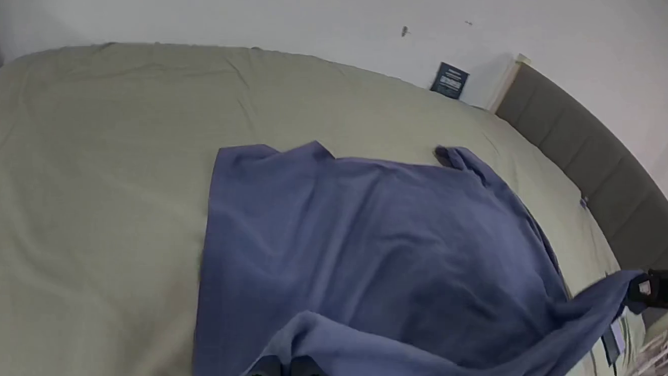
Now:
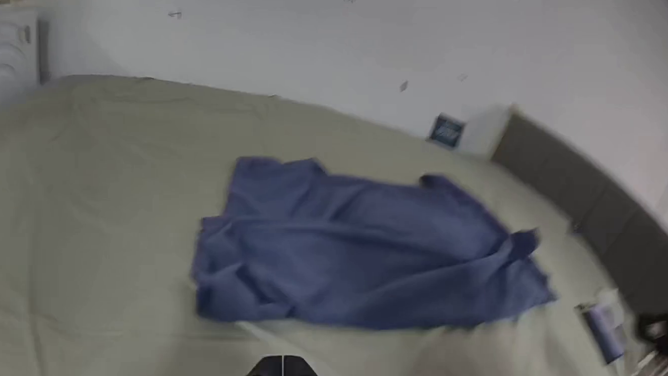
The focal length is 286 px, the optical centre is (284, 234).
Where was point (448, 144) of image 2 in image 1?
[451, 97]
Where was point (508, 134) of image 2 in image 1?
[514, 87]
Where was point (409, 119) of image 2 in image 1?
[409, 70]
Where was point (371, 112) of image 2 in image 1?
[367, 60]
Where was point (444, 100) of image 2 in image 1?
[447, 48]
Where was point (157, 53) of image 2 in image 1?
[118, 13]
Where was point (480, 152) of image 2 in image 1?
[484, 106]
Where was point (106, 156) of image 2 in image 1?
[52, 177]
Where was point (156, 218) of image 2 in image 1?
[119, 275]
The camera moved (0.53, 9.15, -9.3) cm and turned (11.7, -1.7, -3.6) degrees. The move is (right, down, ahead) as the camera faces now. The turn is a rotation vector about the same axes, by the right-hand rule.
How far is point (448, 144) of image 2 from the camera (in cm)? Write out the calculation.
Same point in image 1: (451, 97)
Lens distortion: too large to triangulate
Depth ~ 126.4 cm
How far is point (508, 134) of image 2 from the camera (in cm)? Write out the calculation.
Same point in image 1: (514, 87)
Lens distortion: too large to triangulate
Depth ~ 106.6 cm
